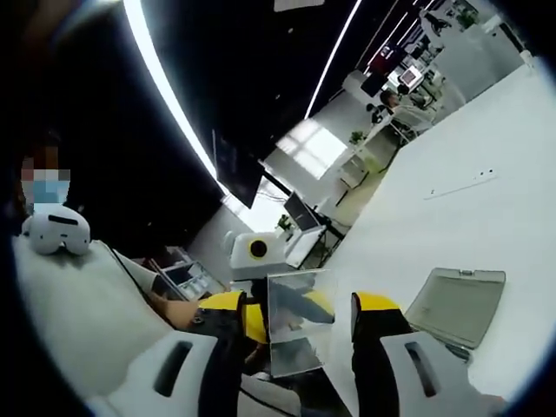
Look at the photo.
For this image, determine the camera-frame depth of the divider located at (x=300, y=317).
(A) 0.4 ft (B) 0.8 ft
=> (A)
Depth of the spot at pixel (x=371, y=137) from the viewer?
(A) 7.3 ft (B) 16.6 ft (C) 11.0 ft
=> (C)
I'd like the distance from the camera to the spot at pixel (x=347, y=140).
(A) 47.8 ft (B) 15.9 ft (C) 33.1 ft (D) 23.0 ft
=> (B)
